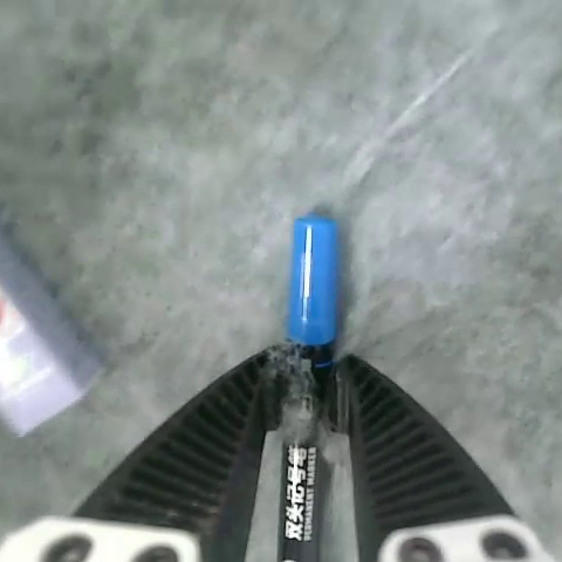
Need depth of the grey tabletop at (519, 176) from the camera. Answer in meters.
Roughly 0.132 meters.

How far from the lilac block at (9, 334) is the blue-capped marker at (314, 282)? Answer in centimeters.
Roughly 6.9 centimeters.

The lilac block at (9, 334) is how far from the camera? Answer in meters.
Roughly 0.117 meters.

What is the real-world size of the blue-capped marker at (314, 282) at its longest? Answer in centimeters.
Roughly 3.2 centimeters.

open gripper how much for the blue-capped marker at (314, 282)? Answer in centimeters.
Roughly 1.2 centimeters.

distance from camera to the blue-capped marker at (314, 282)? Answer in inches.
Roughly 5.1 inches.

